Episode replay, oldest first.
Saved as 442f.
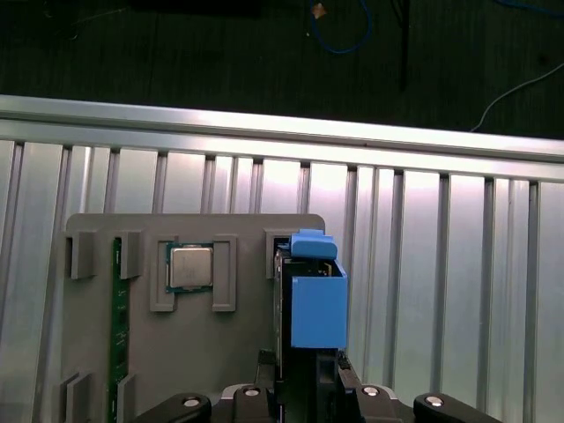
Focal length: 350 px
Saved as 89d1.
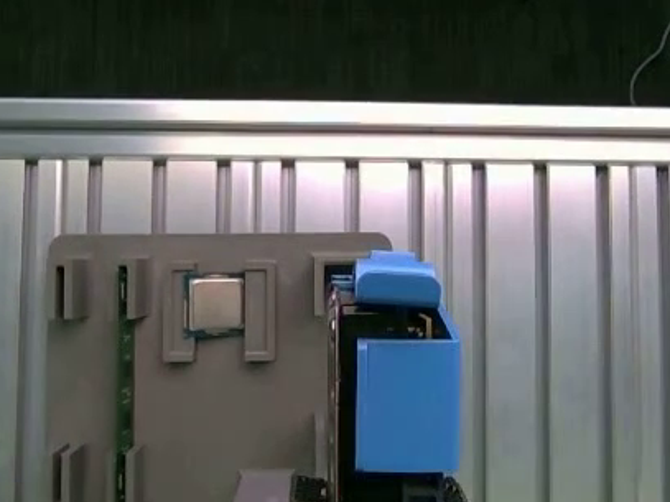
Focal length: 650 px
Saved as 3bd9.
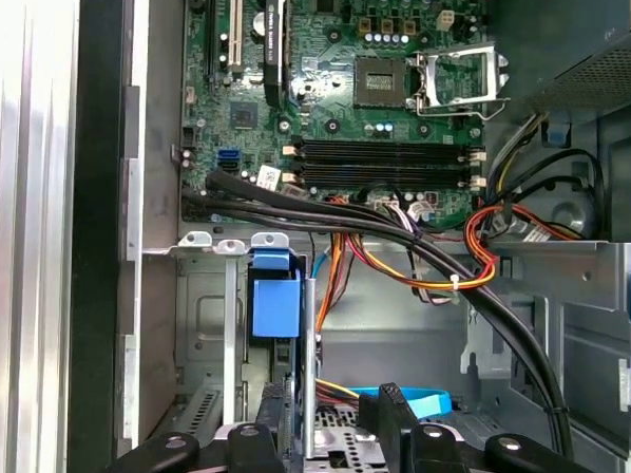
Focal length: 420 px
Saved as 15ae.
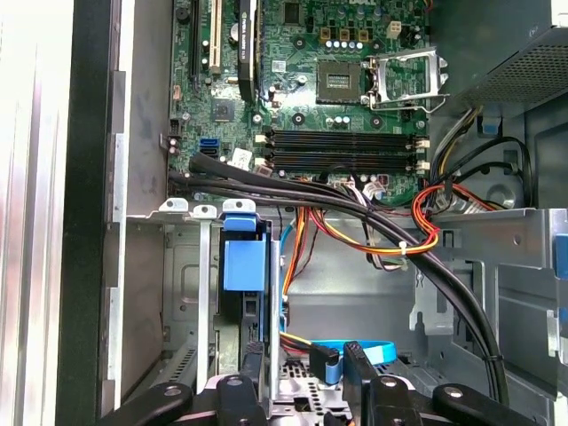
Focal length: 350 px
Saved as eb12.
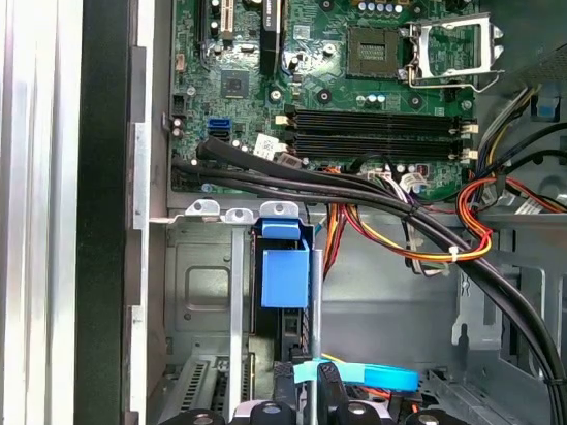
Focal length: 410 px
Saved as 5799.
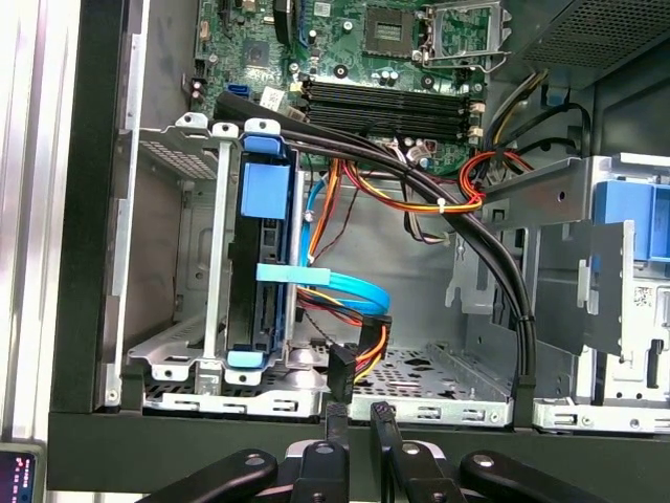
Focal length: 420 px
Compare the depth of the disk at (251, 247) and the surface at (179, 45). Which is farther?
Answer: the surface at (179, 45)
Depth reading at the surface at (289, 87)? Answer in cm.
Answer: approx. 33.9 centimeters
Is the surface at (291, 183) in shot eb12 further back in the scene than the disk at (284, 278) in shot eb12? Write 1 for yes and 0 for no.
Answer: 1
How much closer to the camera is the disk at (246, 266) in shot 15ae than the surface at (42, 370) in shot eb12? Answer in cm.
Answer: 14.2 centimeters
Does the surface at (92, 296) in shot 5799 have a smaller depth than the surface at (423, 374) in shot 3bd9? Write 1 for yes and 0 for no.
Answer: 1
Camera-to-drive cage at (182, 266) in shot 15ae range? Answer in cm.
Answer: approx. 33.2 centimeters
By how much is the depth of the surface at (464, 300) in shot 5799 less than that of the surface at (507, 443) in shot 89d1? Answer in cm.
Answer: 9.2 centimeters
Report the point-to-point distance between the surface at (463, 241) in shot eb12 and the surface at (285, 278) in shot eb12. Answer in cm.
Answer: approx. 13.5 centimeters
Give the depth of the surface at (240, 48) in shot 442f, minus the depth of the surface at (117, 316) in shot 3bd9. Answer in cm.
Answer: 95.6 centimeters
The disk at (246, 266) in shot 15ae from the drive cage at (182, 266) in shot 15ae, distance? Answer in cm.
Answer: approx. 16.9 centimeters
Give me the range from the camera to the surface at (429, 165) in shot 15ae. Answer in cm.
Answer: approx. 31.8 centimeters
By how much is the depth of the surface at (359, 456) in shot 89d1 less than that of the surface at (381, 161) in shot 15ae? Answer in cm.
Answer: 20.3 centimeters
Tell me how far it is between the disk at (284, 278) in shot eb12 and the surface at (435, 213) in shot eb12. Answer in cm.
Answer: approx. 19.4 centimeters
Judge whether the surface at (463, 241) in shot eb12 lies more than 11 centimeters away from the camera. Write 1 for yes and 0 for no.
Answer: 1
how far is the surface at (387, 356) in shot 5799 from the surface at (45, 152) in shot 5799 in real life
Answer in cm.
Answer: approx. 33.2 centimeters
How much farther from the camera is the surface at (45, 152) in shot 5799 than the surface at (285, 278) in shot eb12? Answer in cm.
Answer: 16.4 centimeters
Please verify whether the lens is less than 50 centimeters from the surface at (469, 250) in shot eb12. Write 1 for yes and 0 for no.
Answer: 1
